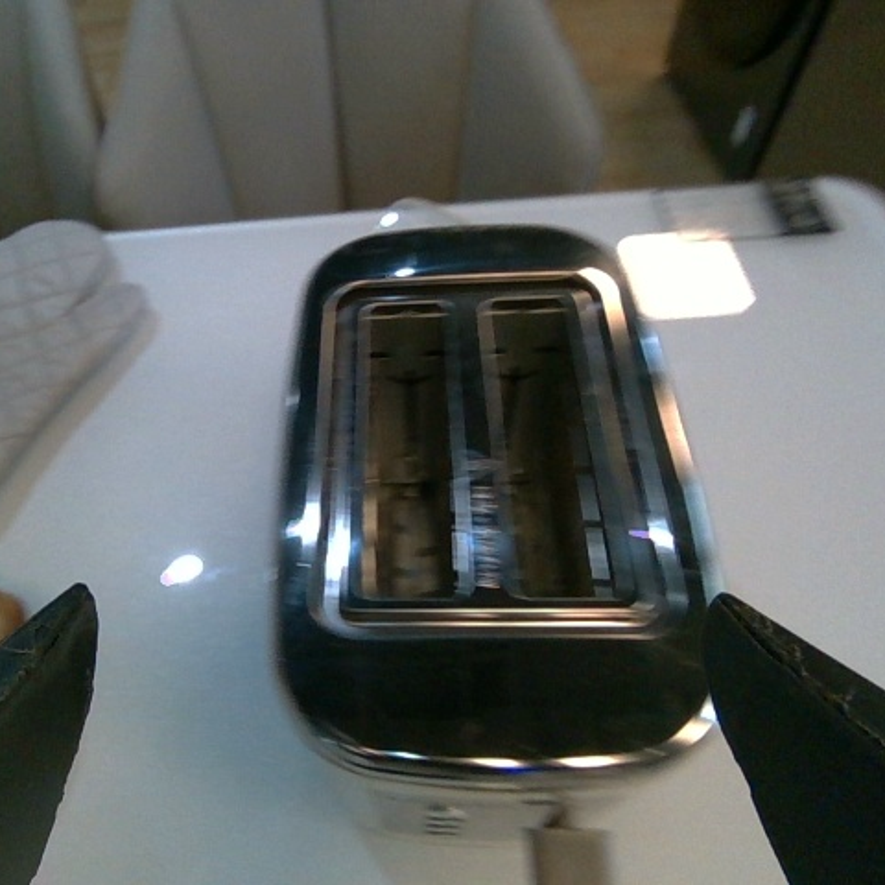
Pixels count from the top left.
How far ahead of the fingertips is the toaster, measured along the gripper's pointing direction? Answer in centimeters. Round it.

12

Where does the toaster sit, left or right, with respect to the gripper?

right

